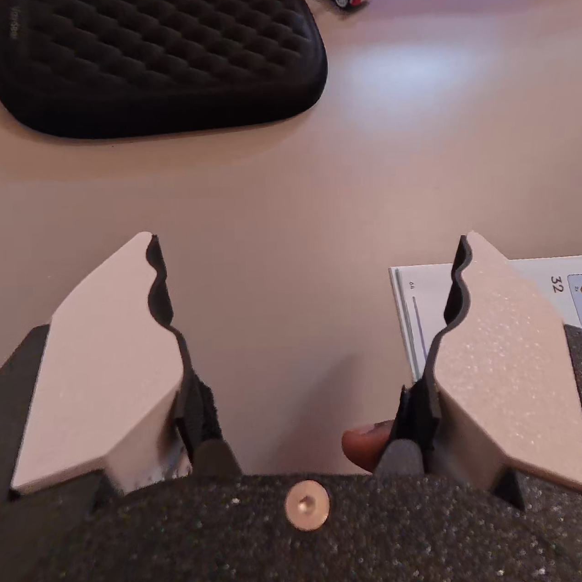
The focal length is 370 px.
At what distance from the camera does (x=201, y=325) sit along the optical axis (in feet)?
0.580

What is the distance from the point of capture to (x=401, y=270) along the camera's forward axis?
0.195 m

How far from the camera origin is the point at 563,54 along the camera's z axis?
10.47 inches

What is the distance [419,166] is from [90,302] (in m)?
0.195

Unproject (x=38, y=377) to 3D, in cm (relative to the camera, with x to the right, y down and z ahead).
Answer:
(-4.8, 1.6, 7.7)

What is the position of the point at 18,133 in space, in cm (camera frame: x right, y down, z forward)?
(-14.2, -8.4, 19.5)

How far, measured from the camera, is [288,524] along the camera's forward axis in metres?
0.052

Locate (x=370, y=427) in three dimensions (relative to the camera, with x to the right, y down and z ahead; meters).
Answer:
(0.035, 0.058, 0.165)

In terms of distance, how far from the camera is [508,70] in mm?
253

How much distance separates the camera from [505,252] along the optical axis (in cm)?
20.5

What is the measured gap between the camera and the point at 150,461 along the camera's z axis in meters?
0.073

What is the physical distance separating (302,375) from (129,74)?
0.178 m

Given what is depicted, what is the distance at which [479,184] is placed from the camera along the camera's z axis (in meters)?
0.218

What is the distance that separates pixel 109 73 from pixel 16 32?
0.174ft

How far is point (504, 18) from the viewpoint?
27.1 cm
